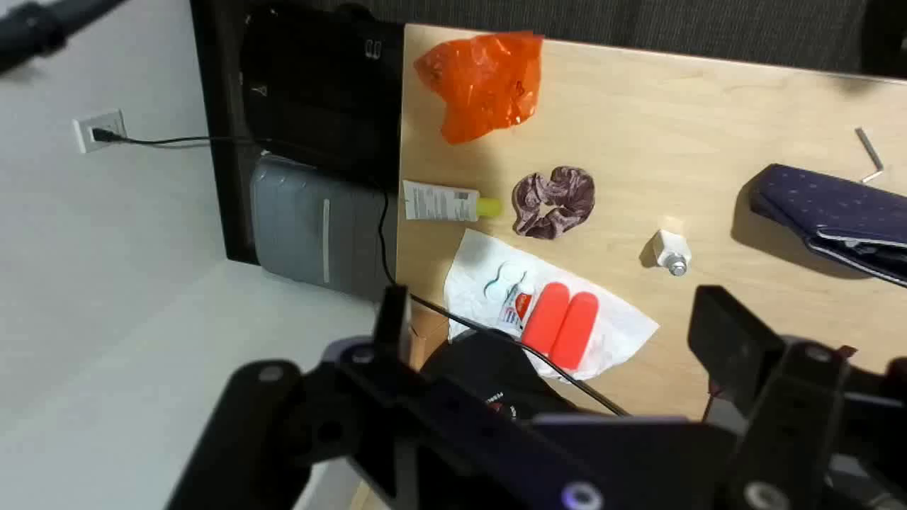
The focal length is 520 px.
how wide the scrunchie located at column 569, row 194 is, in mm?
I'd say 97 mm.

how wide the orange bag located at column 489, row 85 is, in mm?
I'd say 119 mm.

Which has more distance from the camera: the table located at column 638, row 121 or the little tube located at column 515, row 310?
That would be the little tube.

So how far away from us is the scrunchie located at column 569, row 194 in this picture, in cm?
Estimated at 59.7 cm.

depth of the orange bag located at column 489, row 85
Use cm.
Roughly 56.4 cm.

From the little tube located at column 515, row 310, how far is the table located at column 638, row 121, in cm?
Approximately 28.5 cm.

